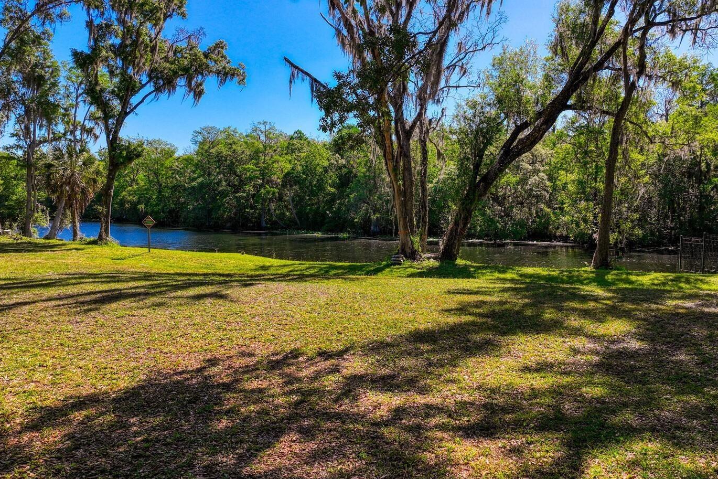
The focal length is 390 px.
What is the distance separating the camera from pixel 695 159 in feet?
103

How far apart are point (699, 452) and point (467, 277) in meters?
9.68

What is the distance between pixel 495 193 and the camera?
3712 cm

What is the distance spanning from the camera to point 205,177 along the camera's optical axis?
64446 mm

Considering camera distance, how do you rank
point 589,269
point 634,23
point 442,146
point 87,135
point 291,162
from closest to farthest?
point 634,23 → point 589,269 → point 442,146 → point 87,135 → point 291,162

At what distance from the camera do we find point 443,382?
3.65m

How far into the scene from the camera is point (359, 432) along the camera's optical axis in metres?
2.81

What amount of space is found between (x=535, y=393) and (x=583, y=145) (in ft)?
69.2

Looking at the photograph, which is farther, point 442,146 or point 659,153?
point 659,153

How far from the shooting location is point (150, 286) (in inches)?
347

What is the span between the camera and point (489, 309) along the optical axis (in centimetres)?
655

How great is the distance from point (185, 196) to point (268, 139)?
53.8 feet

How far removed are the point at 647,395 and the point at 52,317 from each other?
7172 millimetres

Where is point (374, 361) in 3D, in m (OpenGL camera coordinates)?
(0.17, -1.28, -4.19)

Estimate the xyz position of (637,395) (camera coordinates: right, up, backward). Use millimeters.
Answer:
(2359, -1319, -3222)

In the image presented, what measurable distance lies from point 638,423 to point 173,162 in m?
84.5

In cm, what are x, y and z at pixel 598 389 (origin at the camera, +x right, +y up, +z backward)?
(212, -132, -338)

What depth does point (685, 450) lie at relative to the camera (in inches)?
96.5

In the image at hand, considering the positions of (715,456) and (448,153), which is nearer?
(715,456)

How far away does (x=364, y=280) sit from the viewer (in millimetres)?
10533

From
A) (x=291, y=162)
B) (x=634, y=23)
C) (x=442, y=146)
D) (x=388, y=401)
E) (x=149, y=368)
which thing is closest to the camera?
(x=388, y=401)

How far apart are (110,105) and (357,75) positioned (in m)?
15.9

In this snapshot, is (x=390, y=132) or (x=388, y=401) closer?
(x=388, y=401)
